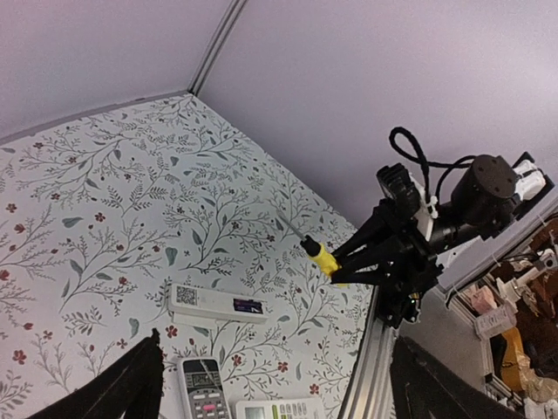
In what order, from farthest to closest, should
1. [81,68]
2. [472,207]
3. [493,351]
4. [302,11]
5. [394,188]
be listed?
[493,351] > [302,11] > [81,68] > [472,207] > [394,188]

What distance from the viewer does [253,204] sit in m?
0.61

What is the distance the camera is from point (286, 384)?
1.226ft

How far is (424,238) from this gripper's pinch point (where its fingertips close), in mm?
242

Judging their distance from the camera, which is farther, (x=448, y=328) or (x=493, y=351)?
(x=493, y=351)

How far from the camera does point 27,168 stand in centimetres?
36.1

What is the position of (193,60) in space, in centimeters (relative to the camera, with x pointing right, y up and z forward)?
(-23.7, 41.1, 75.6)

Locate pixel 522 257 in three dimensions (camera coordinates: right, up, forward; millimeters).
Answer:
(718, -150, 654)

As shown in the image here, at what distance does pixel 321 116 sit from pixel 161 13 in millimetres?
472

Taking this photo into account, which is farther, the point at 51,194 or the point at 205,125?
the point at 205,125

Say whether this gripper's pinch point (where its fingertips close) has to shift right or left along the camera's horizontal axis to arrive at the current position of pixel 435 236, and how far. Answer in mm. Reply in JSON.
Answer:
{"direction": "right", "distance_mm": 173}

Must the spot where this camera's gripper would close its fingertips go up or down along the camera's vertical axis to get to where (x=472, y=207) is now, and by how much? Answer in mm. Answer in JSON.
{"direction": "up", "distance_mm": 50}

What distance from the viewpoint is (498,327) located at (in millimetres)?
707

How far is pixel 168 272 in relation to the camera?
40.3cm

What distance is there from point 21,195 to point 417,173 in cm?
83.6

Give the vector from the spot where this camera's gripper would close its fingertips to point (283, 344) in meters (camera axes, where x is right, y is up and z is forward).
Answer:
(0.011, -0.160, 0.328)

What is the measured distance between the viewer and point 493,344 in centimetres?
83.7

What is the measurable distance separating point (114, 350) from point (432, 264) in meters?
0.37

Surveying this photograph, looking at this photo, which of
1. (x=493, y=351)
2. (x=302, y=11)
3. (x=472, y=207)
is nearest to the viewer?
(x=472, y=207)

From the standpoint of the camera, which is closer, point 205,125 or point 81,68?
point 81,68

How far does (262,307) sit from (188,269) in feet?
0.41

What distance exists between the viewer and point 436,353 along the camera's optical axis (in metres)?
0.59

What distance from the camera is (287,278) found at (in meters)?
0.52

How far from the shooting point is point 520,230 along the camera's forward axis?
64.5 cm

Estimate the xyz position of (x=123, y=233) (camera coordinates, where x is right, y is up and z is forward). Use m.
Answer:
(-0.227, -0.042, 0.402)

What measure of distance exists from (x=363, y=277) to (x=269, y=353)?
196 millimetres

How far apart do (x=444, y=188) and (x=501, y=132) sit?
218 millimetres
